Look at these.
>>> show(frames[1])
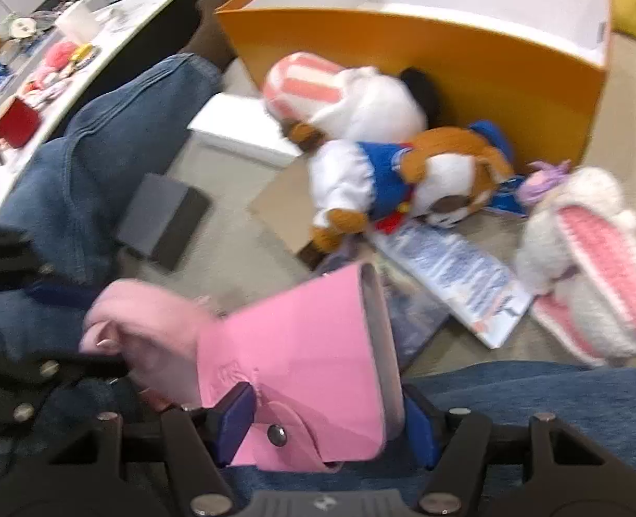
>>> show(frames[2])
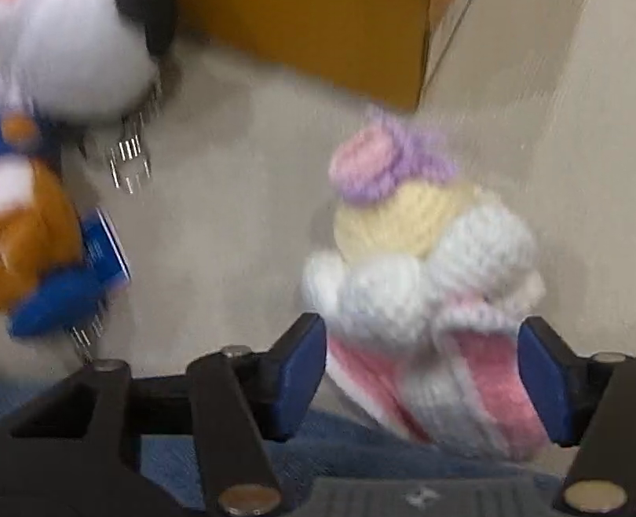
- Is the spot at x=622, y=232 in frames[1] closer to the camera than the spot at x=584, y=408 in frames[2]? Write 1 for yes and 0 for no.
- 0
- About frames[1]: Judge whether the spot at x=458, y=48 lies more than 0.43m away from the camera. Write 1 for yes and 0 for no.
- 0
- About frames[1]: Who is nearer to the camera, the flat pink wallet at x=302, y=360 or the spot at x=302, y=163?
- The flat pink wallet at x=302, y=360.
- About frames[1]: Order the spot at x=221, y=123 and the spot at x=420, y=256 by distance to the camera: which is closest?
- The spot at x=420, y=256.
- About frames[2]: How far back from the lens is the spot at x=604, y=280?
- 0.247m.
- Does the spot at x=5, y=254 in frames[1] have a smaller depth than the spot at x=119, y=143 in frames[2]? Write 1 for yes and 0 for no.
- 1
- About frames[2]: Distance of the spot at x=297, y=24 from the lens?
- 0.246m.
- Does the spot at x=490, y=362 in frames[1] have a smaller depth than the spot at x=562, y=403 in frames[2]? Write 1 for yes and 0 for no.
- 0
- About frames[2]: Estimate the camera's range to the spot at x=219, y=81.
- 0.286m.
